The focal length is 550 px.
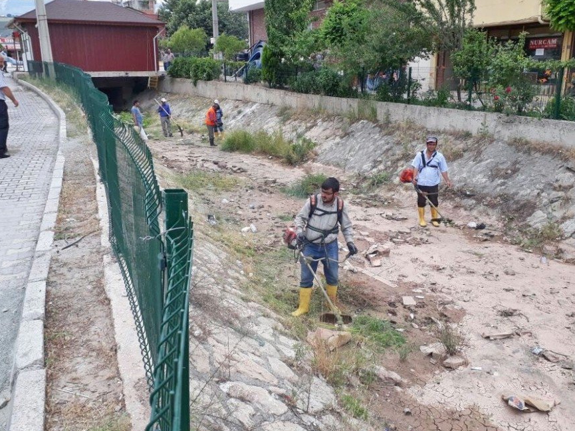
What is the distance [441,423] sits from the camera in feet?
15.7

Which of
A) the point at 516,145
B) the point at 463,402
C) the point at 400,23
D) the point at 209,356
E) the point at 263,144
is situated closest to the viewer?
the point at 209,356

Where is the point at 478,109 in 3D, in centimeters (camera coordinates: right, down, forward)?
(439, -242, 1259)

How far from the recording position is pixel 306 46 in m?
18.1

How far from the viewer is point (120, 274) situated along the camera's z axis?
5129 mm

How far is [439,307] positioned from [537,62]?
6.75m

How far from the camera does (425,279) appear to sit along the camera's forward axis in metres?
7.93

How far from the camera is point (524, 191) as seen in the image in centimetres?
1023

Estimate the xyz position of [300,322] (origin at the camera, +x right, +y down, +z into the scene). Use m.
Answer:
(0.15, 1.21, 6.19)

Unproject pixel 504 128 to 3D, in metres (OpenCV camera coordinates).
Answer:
(4.58, -1.84, 11.61)

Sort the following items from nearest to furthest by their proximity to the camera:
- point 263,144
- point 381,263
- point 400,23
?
point 381,263 → point 400,23 → point 263,144

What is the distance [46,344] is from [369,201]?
29.0 feet

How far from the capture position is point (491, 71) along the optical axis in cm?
1183

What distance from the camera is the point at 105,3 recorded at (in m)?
33.2

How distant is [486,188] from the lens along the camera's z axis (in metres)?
10.9

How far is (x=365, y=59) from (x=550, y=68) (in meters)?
5.11

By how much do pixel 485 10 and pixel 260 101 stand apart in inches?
342

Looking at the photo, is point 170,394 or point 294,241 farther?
point 294,241

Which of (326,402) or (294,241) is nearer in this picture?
(326,402)

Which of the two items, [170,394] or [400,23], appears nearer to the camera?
[170,394]

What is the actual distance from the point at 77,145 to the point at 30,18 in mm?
23182

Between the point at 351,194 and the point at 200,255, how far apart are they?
6590 mm

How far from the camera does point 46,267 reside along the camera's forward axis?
17.5 feet
